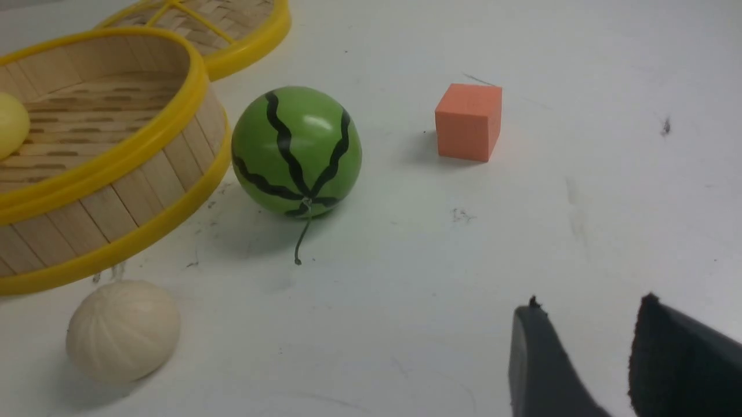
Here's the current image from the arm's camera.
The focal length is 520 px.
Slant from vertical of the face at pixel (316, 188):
2°
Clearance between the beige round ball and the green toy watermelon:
6.8cm
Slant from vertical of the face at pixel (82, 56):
1°
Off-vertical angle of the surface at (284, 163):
21°
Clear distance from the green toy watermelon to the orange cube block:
5.5cm
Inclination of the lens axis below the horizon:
43°
